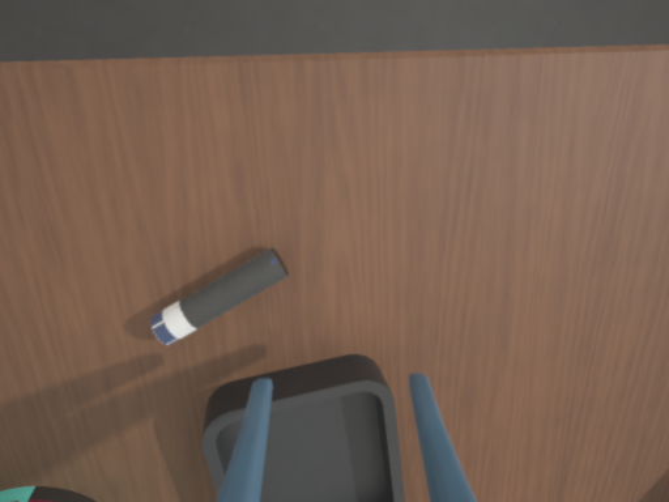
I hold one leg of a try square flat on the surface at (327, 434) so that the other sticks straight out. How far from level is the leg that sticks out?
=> 90 degrees.
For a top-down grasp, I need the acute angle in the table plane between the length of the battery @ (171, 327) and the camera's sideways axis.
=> 28 degrees.
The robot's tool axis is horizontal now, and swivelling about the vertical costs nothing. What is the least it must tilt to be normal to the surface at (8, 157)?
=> 90 degrees.
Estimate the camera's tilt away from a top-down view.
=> 23 degrees.
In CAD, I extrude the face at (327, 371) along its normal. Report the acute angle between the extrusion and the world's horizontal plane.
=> 0 degrees.
